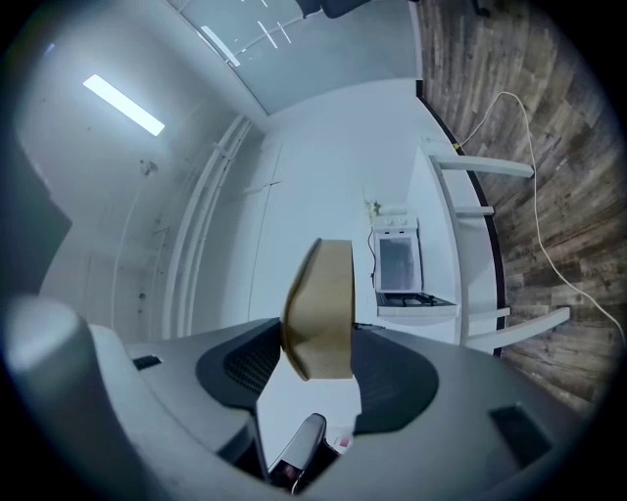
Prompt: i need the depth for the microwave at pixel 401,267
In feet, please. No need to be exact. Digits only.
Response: 3

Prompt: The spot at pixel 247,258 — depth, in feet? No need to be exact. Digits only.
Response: 6

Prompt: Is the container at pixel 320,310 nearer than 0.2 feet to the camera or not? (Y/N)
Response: N

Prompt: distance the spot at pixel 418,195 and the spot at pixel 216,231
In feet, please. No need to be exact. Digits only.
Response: 9

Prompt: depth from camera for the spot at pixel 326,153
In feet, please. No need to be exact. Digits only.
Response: 6

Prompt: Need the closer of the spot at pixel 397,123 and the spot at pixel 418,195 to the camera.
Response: spot at pixel 418,195

